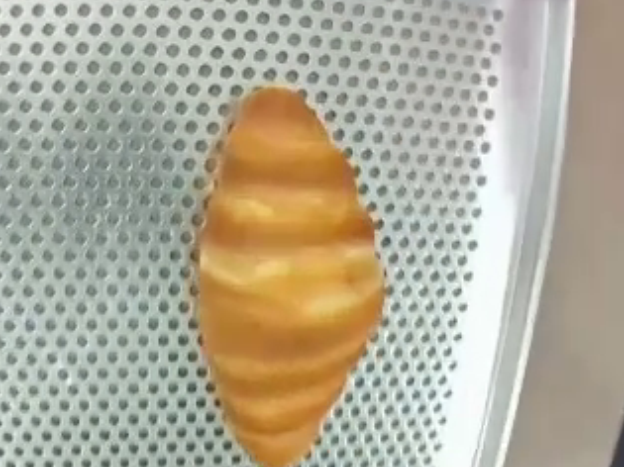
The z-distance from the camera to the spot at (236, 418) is 26.6 cm.
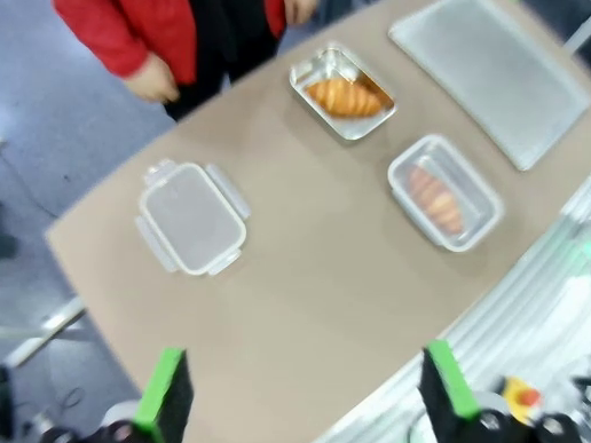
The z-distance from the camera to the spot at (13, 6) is 196.2 cm.
